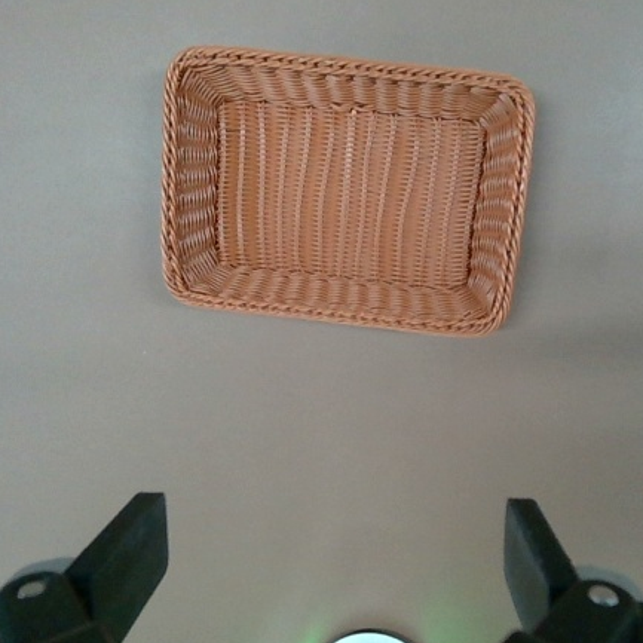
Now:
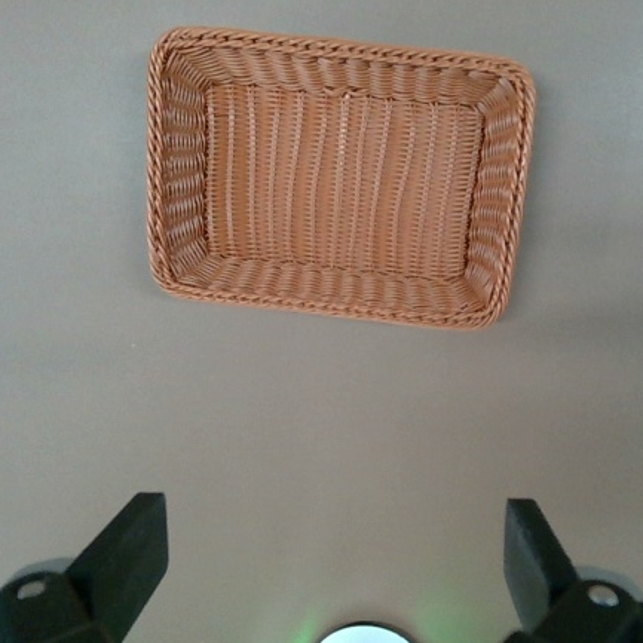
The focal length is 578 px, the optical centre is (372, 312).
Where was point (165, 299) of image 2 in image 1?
[177, 306]
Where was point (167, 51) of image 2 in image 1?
[182, 69]
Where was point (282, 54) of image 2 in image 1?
[292, 71]
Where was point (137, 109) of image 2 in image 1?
[152, 124]
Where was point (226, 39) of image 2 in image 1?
[238, 57]
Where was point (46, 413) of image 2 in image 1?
[59, 419]
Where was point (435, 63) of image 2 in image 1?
[438, 79]
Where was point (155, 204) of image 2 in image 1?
[168, 214]
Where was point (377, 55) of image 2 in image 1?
[383, 72]
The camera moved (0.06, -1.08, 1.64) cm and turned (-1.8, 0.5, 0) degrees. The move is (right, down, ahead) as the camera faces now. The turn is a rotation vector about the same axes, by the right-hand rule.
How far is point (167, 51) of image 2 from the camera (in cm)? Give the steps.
Match in image 1: (182, 69)
Lens distortion: small
With the camera's turn undone = (182, 69) rotated by (1.8, -0.5, 0) degrees = (174, 47)
Parallax in x = 174 - 167 = 7 px, too small to triangulate
Depth: about 49.9 cm
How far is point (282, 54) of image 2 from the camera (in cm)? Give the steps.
Match in image 1: (292, 71)
Lens distortion: small
With the camera's turn undone = (292, 71) rotated by (1.8, -0.5, 0) degrees = (286, 49)
Parallax in y = 49 - 54 = -5 px, too small to triangulate
Depth: about 50.0 cm
